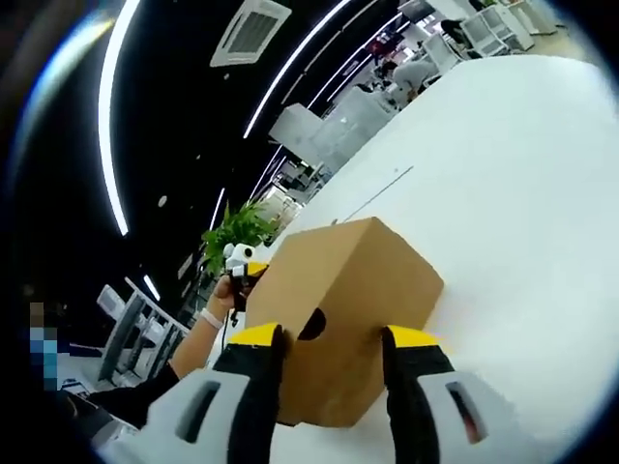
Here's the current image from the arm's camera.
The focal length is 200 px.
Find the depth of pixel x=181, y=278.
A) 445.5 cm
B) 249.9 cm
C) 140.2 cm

A) 445.5 cm

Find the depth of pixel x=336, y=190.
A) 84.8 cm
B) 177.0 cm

A) 84.8 cm

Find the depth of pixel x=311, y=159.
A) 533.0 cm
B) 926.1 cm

A) 533.0 cm

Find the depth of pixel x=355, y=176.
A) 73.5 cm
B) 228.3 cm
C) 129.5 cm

A) 73.5 cm

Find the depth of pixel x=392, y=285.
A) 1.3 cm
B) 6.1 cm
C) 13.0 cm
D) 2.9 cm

C) 13.0 cm

